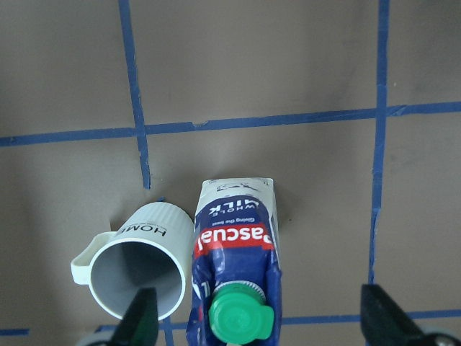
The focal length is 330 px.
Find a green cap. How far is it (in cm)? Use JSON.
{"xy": [240, 318], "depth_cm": 18.0}
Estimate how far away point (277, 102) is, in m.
0.335
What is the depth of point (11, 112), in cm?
34.6
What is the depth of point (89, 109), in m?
0.343
